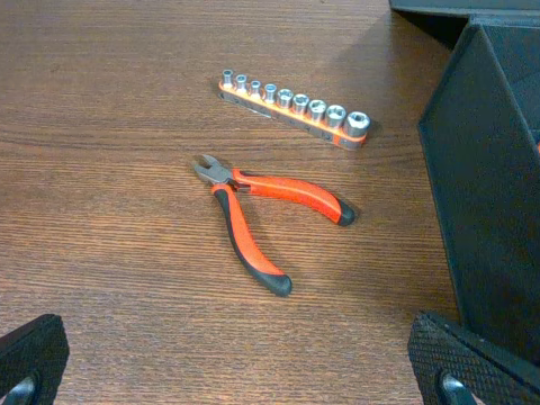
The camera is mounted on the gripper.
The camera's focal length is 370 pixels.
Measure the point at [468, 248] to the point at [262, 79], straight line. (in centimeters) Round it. 20 cm
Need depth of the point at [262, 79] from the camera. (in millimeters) 309 mm
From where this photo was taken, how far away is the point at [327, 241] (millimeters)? 227 mm
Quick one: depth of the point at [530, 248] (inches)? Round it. 6 in
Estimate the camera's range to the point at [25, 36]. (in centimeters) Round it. 33 cm
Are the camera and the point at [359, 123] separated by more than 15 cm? yep
